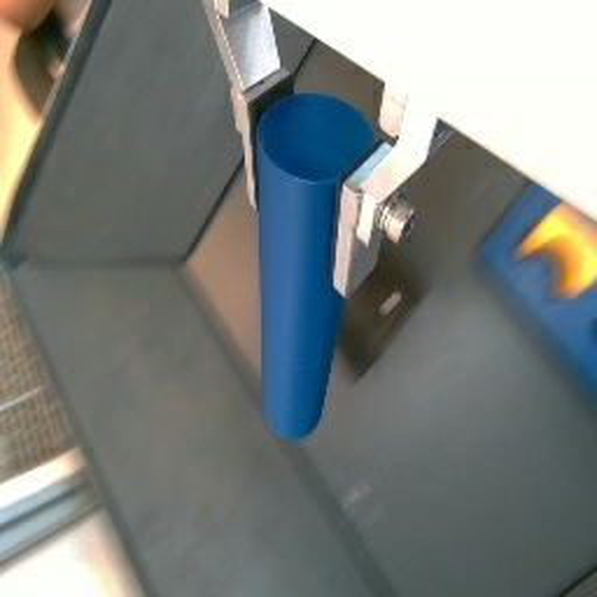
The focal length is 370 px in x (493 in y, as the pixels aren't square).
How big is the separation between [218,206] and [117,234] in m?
0.148

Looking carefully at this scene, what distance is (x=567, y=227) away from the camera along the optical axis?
0.913 ft

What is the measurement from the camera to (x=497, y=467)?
38.7 centimetres

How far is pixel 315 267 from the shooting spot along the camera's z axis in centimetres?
13.6

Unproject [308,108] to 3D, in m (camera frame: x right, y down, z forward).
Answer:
(0.006, -0.052, 0.134)

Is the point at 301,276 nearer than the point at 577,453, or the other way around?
the point at 301,276

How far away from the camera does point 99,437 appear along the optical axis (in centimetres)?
44.4

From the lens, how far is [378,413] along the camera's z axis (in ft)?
1.439

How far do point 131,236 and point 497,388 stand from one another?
49.6cm

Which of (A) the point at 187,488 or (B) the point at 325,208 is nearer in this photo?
(B) the point at 325,208

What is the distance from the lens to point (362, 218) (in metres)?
0.111

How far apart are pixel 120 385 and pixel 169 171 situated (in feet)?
0.741

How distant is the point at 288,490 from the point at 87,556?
0.269 metres

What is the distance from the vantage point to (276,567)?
1.380 ft

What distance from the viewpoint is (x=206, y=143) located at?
1.615ft

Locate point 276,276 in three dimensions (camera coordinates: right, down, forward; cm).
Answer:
(-0.6, -0.7, 14.6)

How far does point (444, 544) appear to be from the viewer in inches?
16.10

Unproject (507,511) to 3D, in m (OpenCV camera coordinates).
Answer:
(0.229, 0.170, 0.383)

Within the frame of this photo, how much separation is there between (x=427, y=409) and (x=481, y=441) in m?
0.059

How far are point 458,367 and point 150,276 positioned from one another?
16.85 inches

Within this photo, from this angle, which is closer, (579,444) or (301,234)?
(301,234)

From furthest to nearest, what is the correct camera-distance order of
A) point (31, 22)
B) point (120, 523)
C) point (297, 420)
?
1. point (31, 22)
2. point (120, 523)
3. point (297, 420)

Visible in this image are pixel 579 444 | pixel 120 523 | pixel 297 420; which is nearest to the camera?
pixel 297 420
